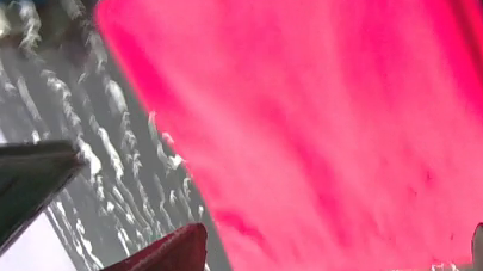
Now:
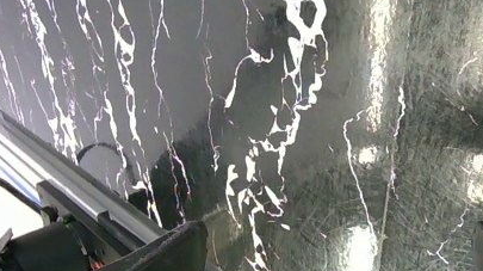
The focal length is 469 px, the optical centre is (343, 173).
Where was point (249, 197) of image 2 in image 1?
out of view
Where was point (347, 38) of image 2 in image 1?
out of view
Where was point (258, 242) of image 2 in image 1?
out of view
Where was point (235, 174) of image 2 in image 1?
out of view
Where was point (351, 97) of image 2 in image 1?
out of view
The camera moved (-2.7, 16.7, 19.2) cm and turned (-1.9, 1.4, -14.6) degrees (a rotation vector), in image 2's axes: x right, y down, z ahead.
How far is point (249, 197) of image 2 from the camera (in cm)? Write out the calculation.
In image 1: out of view, so can't triangulate
Depth by eye: about 25.4 cm
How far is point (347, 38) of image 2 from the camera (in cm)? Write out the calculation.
In image 1: out of view, so can't triangulate
Depth by eye: about 17.6 cm
